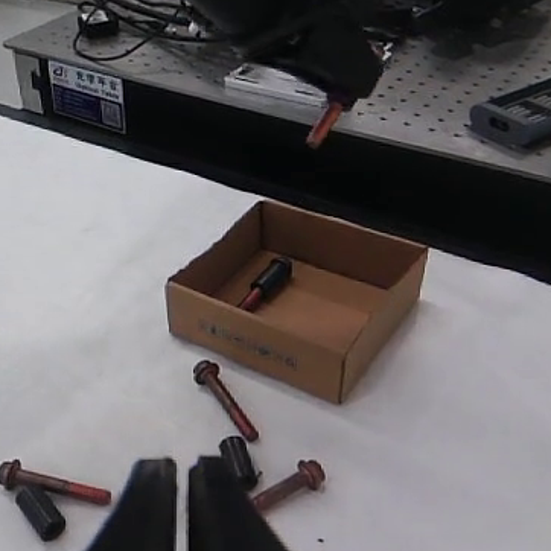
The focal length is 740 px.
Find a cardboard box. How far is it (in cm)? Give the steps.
Location: (337, 265)
Endpoints: (205, 252), (393, 331)
Size in the image = √((393 - 205)² + (331 - 252)²) = 204 px
True size ≈ 15.6 cm
Depth = focal length · true size / size in the image = 740 · 15.6 / 204 = 56.6 cm
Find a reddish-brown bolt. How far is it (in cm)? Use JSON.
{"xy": [11, 475], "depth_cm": 47.5}
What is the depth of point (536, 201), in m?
0.64
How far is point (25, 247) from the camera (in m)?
0.68
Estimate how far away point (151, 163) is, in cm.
78.5
